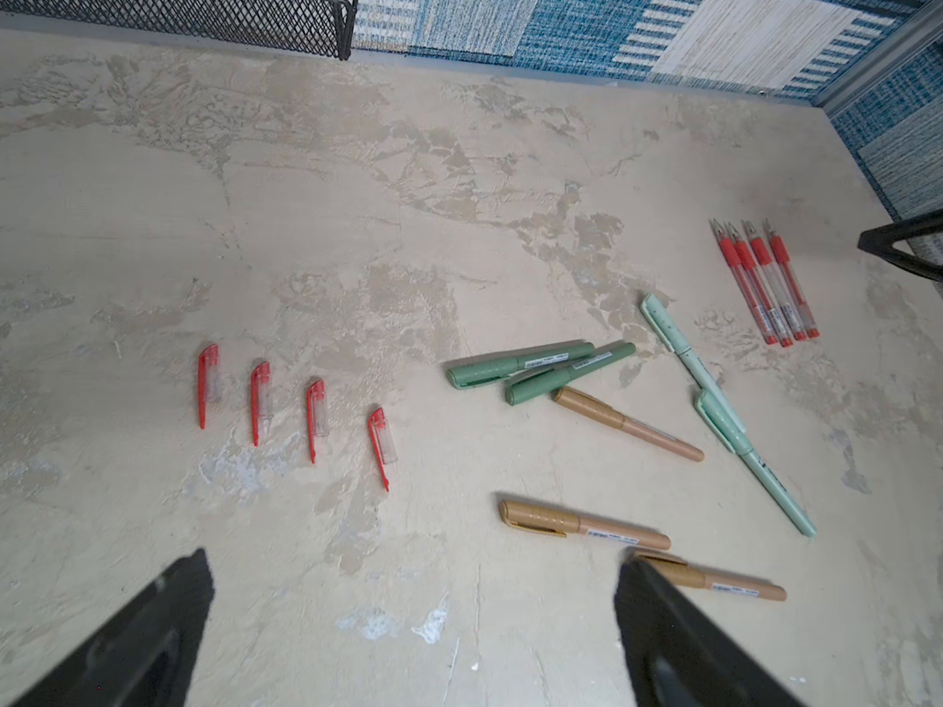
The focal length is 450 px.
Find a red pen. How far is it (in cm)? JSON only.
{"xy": [721, 237], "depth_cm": 49.6}
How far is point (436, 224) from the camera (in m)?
0.398
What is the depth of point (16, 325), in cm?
28.1
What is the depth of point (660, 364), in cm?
40.8
